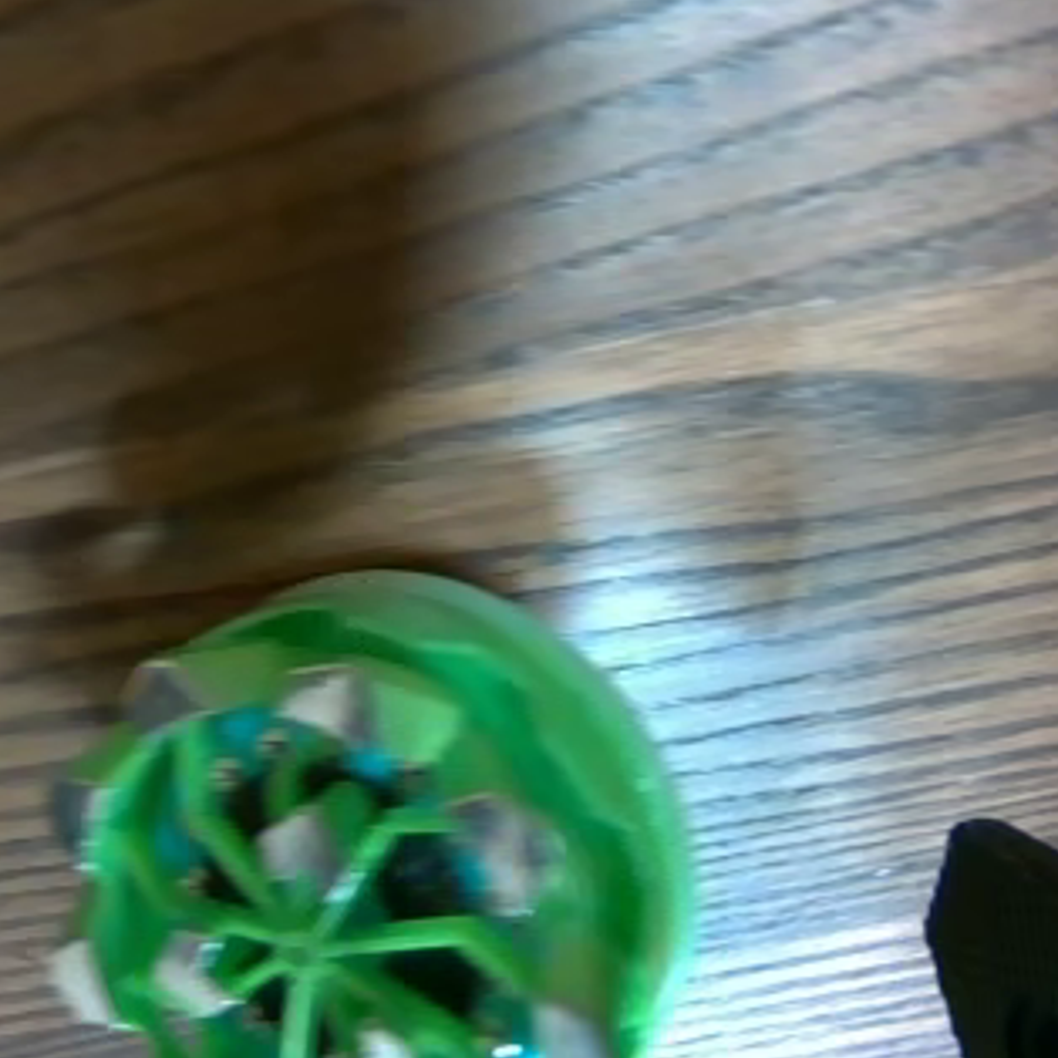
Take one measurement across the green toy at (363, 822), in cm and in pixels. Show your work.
True size ≈ 5.0 cm
Endpoints: (82, 822), (685, 822)
Apparent size = 685 - 82 = 603 px
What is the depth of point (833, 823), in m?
0.125
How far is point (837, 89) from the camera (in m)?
0.088
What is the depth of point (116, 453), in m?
0.099
